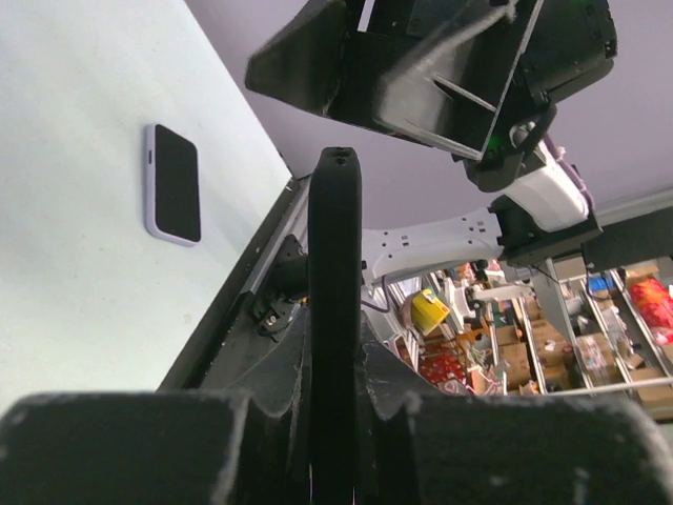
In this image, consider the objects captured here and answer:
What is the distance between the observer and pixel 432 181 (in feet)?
2.80

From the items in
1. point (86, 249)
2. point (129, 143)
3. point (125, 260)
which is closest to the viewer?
point (86, 249)

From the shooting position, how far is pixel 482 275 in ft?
5.00

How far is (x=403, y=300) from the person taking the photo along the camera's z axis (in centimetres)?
116.7

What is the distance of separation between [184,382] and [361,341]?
41.1cm

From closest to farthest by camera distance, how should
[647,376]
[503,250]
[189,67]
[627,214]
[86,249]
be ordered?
[86,249]
[503,250]
[189,67]
[627,214]
[647,376]

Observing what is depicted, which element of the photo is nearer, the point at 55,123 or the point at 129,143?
the point at 55,123

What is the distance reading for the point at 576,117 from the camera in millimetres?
740

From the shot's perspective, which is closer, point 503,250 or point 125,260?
point 125,260

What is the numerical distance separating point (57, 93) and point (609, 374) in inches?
191.10

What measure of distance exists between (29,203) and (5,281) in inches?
2.90

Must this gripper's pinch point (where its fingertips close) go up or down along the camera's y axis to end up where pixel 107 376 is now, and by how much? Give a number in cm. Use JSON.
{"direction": "down", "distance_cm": 9.2}

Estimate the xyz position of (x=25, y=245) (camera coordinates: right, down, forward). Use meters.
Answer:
(-0.264, -0.008, 0.341)

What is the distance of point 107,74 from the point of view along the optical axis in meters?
0.47

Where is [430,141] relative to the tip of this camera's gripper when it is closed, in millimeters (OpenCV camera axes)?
(42, -68, 32)

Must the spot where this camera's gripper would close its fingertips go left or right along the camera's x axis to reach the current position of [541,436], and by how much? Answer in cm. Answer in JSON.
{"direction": "right", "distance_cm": 1.7}

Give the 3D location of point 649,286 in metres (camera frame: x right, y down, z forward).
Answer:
(3.299, 0.331, 4.336)

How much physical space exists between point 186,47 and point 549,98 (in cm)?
55.4

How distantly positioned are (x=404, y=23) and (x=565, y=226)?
0.37 metres

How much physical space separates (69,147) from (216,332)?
259 millimetres

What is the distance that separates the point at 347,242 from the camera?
9.5cm

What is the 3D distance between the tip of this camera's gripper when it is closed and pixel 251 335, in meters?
0.44

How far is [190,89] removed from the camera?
608 millimetres

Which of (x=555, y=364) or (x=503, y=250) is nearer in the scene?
(x=503, y=250)

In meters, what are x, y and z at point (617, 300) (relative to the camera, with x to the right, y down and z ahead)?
(3.037, 0.489, 4.449)

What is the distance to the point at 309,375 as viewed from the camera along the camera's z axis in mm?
95

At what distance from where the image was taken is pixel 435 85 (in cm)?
17.2
